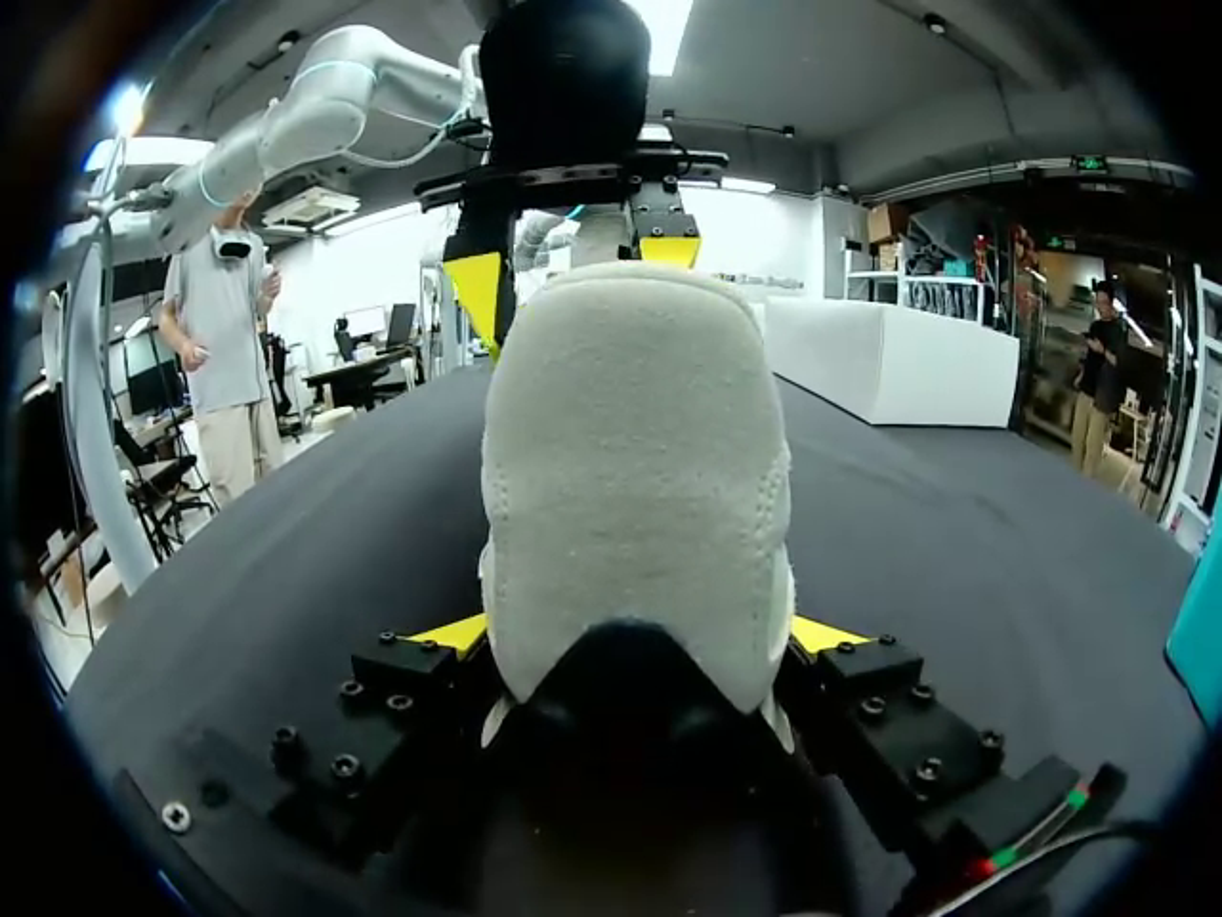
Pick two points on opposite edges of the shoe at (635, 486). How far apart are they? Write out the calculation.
Real size ≈ 6.0 cm
Endpoints: (481, 484), (788, 489)
Size in pixels = √((788 - 481)² + (489 - 484)²) = 307 px
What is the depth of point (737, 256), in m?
4.095
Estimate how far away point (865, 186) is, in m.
3.374
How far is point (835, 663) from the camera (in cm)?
6.9
